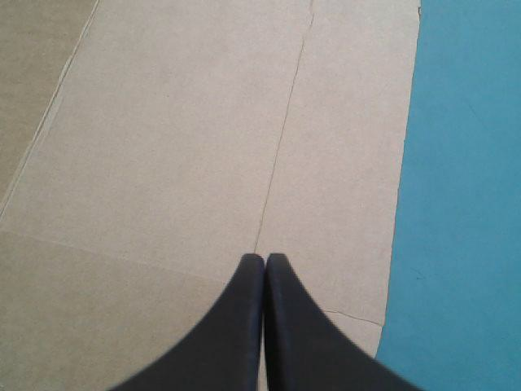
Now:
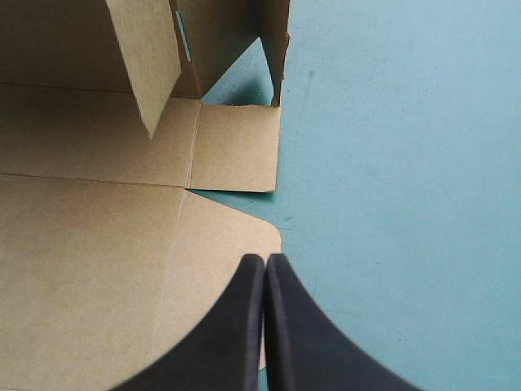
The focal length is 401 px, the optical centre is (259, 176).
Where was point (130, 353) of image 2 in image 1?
[111, 302]
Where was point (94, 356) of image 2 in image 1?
[69, 306]
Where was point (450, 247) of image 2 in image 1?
[477, 174]
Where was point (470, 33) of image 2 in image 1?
out of view
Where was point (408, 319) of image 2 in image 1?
[427, 257]
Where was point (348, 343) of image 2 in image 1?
on the gripper
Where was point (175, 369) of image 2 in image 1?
on the gripper
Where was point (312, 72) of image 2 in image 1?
out of view
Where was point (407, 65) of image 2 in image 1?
out of view
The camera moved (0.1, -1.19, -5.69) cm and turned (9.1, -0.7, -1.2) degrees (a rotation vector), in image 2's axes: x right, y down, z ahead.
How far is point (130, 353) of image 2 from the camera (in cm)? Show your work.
Same point in image 1: (111, 302)
Lens distortion: small
Without the rotation = (111, 302) rotated by (-9.1, 0.7, 1.2) degrees = (104, 372)
Disparity in x = 104 - 130 = -26 px
Pixels from centre = 104 - 259 = -155 px
Depth = (focal length * move right - pixels from centre * move ahead) / disparity = (401 * 0.1 - (-155) * (-5.69)) / (-26) = (40.1 - 881.95) / (-26) = -841.85 / (-26) = 32.4 cm
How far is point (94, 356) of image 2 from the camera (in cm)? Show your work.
Same point in image 1: (69, 306)
Lens distortion: small
Without the rotation = (69, 306) rotated by (-9.1, 0.7, 1.2) degrees = (59, 375)
Disparity in x = 59 - 94 = -35 px
Pixels from centre = 59 - 259 = -200 px
Depth = (focal length * move right - pixels from centre * move ahead) / disparity = (401 * 0.1 - (-200) * (-5.69)) / (-35) = (40.1 - 1138) / (-35) = -1097.9 / (-35) = 31.4 cm
